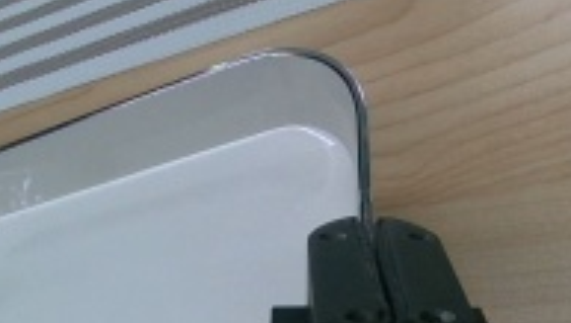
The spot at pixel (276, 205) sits 169 millimeters from the camera.
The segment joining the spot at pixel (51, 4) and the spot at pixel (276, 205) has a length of 207 millimeters.
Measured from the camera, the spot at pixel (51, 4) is 322 millimeters away.
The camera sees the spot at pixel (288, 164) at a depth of 175 millimeters.
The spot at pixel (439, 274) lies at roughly 87 millimeters from the camera.
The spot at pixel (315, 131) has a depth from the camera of 177 millimeters.
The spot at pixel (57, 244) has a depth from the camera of 202 millimeters.
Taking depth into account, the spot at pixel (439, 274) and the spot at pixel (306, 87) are 93 millimeters apart.
